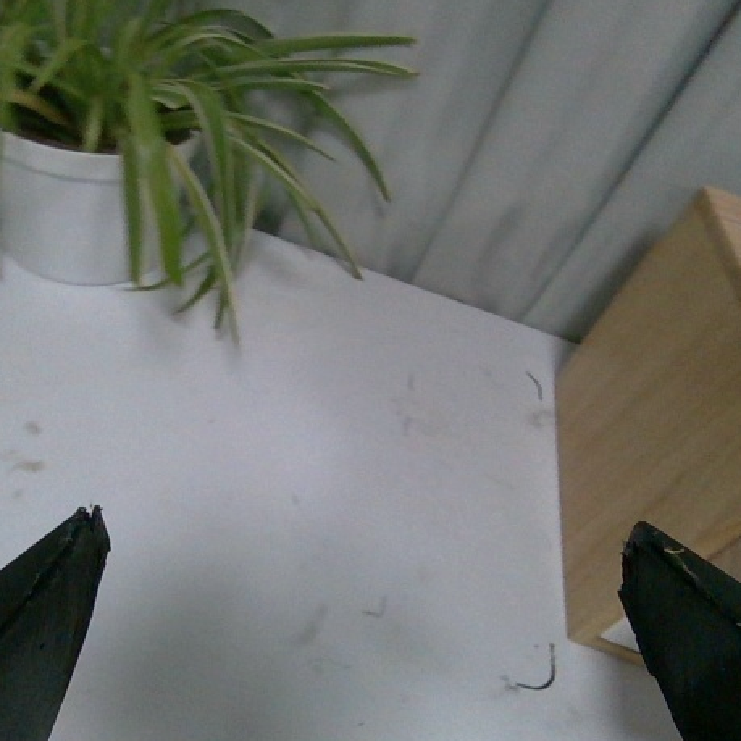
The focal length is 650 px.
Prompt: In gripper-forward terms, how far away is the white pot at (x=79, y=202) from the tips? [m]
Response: Approximately 0.377 metres.

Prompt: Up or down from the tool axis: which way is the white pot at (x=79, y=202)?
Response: Move the gripper down.

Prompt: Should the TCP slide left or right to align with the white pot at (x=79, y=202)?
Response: The answer is left.

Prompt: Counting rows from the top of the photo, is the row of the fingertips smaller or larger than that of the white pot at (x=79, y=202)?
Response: The row number is larger for the fingertips.

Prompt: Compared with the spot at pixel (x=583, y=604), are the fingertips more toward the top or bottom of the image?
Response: The fingertips are closer to the top edge than the spot at pixel (x=583, y=604).

